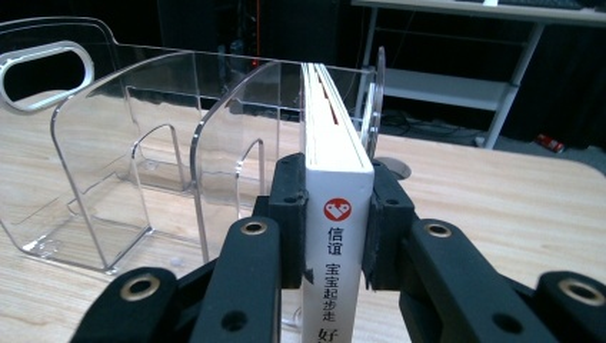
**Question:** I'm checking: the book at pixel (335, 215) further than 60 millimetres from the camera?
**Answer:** yes

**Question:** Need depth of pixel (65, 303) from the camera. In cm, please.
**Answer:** 20.2 centimetres

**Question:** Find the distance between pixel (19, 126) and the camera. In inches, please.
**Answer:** 8.4 inches

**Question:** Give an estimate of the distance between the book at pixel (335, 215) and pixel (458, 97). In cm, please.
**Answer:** 181.4 centimetres

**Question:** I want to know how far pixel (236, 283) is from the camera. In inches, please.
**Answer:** 2.2 inches

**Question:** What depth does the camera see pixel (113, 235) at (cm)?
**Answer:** 21.3 centimetres

